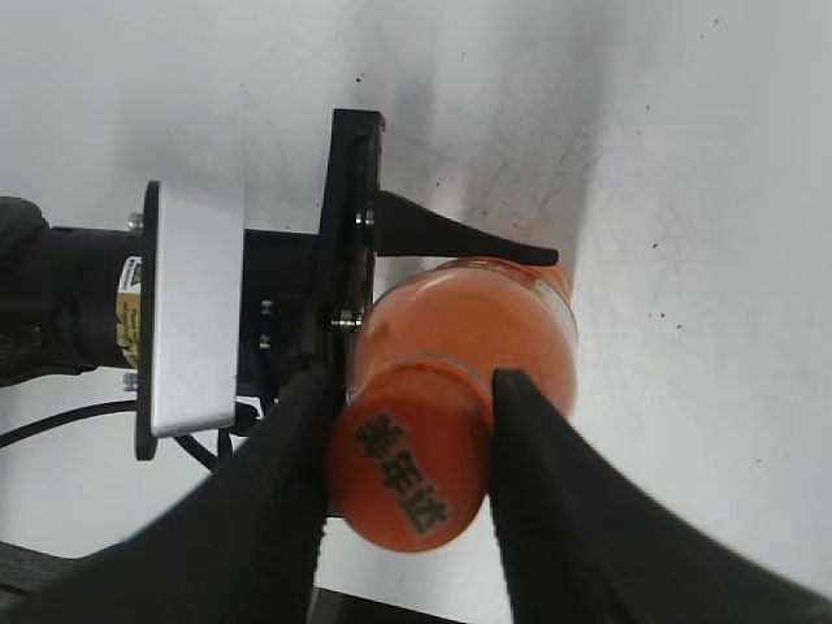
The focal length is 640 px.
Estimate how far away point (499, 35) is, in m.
0.32
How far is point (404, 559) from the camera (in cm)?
37.4
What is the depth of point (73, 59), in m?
0.37
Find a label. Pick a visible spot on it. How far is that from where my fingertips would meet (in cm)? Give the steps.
Where the fingertips would meet: at (412, 422), depth ≈ 12.1 cm
Label: at (128, 298), depth ≈ 21.9 cm
Ahead = object depth − fingertip depth = 21.9 − 12.1 = 9.8 cm
Right of the fingertips ≈ -9.8 cm
Down from the fingertips ≈ -2.2 cm
Total distance = √(ahead² + right² + down²) = √(9.8² + (-9.8)² + (-2.2)²) = 14.0 cm
